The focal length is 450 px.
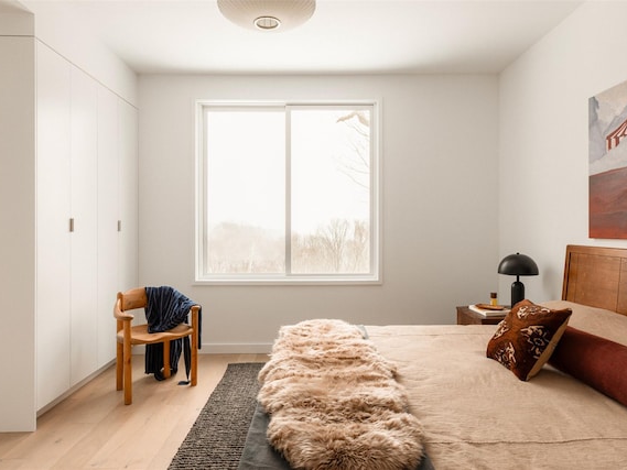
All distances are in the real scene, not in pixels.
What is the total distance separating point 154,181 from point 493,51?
3.29 metres

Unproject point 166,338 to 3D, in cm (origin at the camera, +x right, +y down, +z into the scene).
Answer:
(-106, 75, 330)

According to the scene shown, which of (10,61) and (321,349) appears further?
(10,61)

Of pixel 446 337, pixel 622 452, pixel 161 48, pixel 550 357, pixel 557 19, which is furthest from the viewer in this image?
pixel 161 48

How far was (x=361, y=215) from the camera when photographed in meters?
4.56

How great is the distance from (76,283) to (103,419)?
0.98 meters

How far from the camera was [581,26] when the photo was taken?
301cm

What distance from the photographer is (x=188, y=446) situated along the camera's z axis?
2480 mm

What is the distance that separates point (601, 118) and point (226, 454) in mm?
2935

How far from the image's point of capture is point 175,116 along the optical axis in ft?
14.5

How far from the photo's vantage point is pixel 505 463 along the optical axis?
3.94ft

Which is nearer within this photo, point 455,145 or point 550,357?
point 550,357

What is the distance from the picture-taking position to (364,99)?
14.4 ft

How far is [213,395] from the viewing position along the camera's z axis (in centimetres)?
324

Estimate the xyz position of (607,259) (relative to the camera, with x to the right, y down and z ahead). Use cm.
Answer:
(176, 14, 268)

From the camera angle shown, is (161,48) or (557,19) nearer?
(557,19)

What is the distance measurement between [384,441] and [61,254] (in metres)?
2.66

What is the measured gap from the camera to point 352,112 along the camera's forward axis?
179 inches

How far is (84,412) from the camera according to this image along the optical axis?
301 cm

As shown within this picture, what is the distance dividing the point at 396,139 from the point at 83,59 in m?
2.73

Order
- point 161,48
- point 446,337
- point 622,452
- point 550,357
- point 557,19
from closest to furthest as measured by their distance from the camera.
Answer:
point 622,452 < point 550,357 < point 446,337 < point 557,19 < point 161,48

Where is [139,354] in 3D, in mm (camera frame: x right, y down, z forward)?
(-1688, 1165, 4418)

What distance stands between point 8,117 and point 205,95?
77.7 inches
